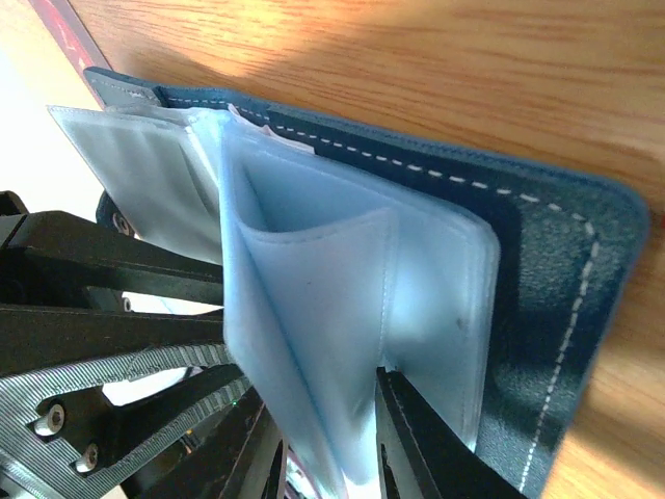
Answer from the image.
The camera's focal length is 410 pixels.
In the real scene, the surface at <208, 448> and the surface at <299, 46> are separated by 2.5 inches, point to point.
Looking through the camera, the surface at <197, 199> is about 4.4 inches away.
The estimated depth of the surface at <455, 326> from the camera is 2.5 inches.
Comparing how far the surface at <534, 385> and the surface at <195, 423> are from the camera, the nearer is the surface at <534, 385>.
The camera is separated from the surface at <494, 400> by 2.8 inches.
